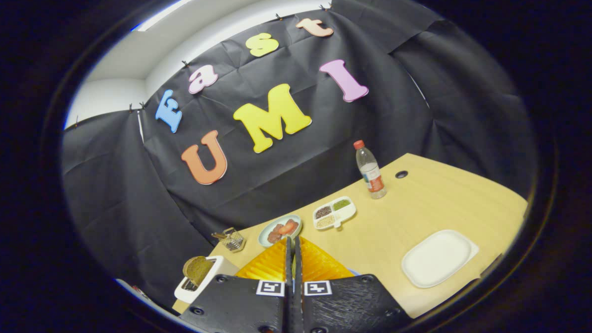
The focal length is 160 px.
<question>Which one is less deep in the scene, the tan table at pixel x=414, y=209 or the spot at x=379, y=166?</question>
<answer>the tan table at pixel x=414, y=209</answer>
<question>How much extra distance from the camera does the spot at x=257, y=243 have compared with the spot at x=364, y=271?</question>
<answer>34.8 centimeters</answer>
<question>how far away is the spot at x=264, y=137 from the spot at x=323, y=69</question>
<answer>56.9 centimeters</answer>
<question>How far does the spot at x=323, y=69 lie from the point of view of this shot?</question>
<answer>74.9 centimeters</answer>
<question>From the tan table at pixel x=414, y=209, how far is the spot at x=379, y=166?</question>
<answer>55.8 centimeters</answer>
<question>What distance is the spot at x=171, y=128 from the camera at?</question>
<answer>82.9 centimeters</answer>
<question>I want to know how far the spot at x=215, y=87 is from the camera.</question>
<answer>78.8 centimeters</answer>
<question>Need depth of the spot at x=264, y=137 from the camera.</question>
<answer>84.7 centimeters</answer>
